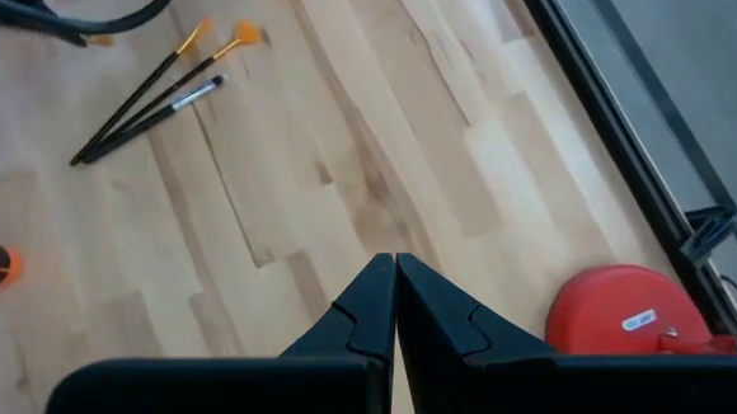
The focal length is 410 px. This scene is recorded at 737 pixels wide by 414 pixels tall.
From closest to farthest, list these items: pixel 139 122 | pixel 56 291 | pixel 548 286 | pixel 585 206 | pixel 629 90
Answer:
1. pixel 56 291
2. pixel 139 122
3. pixel 548 286
4. pixel 585 206
5. pixel 629 90

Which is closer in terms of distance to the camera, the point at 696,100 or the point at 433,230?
the point at 433,230

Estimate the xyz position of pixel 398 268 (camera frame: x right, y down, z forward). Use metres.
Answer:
(0.007, 0.014, 0.097)

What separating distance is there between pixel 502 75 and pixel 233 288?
1.071ft

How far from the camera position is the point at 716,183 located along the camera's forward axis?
147.1 cm

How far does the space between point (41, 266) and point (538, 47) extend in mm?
494

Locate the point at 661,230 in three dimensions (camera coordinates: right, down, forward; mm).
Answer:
(282, 23, 398)

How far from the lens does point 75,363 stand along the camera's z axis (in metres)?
0.300

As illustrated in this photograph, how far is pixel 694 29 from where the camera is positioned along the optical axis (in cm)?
163.7

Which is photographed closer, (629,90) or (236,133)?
(236,133)

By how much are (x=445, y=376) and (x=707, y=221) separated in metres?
0.446

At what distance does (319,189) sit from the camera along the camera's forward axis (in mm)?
360

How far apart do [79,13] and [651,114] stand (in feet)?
5.654

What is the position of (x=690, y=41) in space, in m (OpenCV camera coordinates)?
(1.265, -0.651, 1.618)

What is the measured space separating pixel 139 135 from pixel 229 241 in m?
0.120

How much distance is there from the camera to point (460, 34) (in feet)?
1.381

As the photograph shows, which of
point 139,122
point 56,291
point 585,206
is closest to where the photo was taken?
point 56,291

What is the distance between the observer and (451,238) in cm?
37.0

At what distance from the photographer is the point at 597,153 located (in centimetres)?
41.5

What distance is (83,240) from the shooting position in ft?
1.049

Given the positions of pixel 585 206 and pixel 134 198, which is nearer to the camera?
pixel 134 198

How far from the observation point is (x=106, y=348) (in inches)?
12.04

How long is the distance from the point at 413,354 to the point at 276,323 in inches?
10.26
